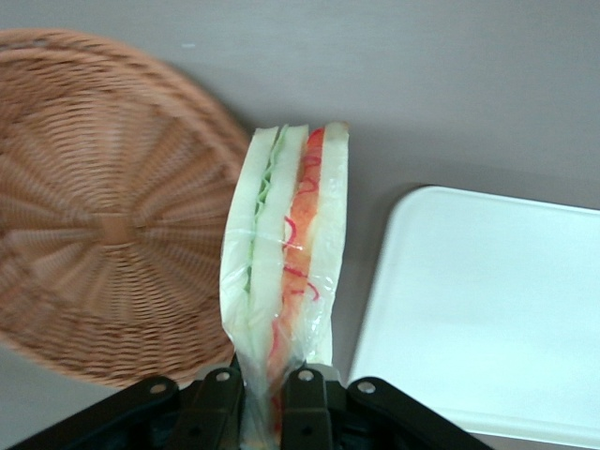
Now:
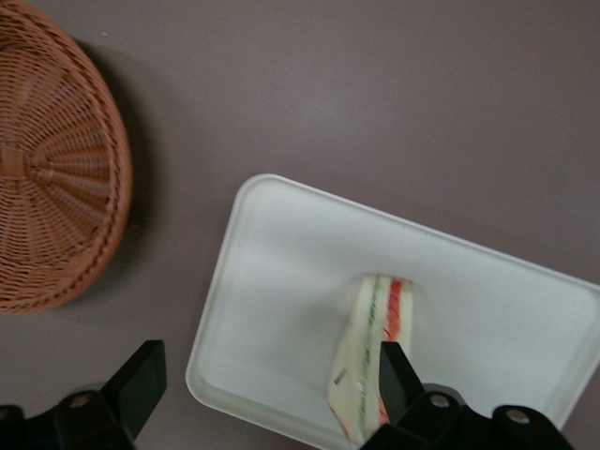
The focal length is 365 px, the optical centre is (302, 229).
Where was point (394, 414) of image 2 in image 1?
on the gripper
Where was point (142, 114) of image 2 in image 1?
hidden
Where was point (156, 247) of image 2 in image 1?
hidden
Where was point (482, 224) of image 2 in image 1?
out of view
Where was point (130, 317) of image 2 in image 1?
hidden
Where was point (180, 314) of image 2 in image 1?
hidden
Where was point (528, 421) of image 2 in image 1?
on the gripper
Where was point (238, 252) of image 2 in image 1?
[393, 274]
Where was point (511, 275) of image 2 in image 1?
out of view
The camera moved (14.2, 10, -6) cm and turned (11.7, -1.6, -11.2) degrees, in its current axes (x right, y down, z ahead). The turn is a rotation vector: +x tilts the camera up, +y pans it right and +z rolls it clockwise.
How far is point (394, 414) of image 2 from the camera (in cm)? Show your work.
In image 1: it moves with the camera, so can't triangulate
Depth ≈ 12.3 cm
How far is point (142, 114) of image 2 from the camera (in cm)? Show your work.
In image 1: hidden, so can't triangulate
Depth ≈ 36.1 cm
